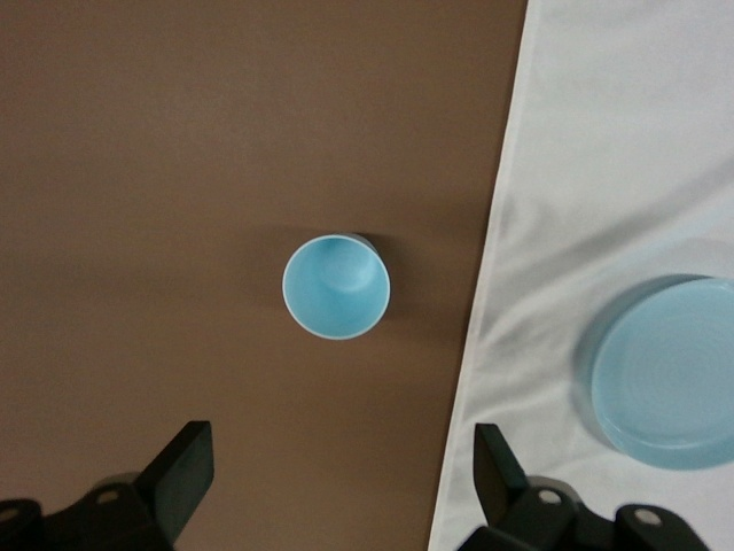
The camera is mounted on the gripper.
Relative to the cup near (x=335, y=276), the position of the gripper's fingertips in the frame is lower.
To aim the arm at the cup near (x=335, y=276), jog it 2.1 cm left and 4.6 cm up.
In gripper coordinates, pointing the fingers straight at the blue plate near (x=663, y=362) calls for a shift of 27.7 cm right and 3.3 cm down.
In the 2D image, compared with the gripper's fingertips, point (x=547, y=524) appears lower.
